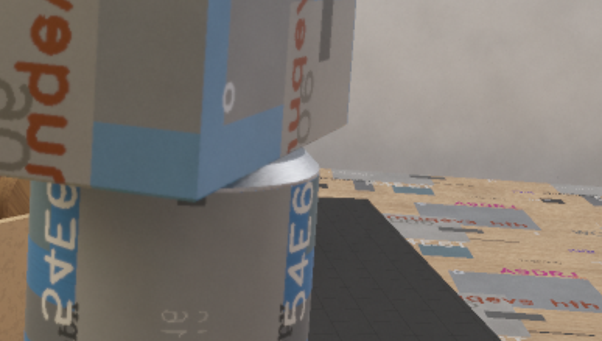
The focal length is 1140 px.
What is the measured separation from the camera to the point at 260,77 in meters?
0.257

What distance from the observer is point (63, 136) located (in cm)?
23.3

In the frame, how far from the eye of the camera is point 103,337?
0.269 m

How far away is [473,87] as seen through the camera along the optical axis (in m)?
1.313

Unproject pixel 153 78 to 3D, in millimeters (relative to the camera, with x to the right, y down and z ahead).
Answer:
(-29, -18, 225)

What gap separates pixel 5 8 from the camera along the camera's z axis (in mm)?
232

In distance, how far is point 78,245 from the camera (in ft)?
0.879

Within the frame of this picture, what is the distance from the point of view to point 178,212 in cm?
26.1

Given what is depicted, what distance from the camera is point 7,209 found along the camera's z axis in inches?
30.55

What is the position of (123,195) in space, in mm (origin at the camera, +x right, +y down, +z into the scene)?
(-41, 6, 261)

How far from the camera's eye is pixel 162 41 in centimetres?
22.4
